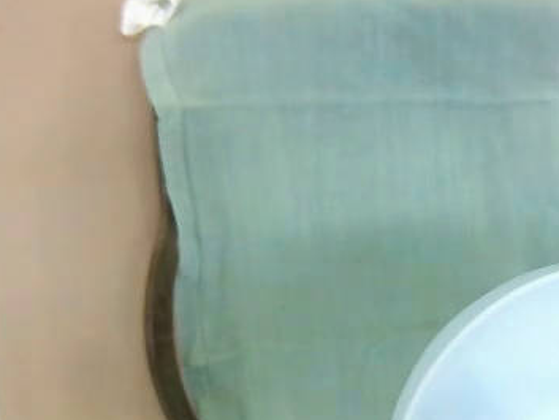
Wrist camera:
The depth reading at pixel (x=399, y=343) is 25 centimeters.
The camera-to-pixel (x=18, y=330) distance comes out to 25 centimeters.
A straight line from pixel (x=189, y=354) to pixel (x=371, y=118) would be 13 centimeters long.
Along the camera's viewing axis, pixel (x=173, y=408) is 25 centimeters out.
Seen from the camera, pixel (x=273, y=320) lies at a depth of 25 centimeters.
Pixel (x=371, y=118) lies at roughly 25 centimeters from the camera.
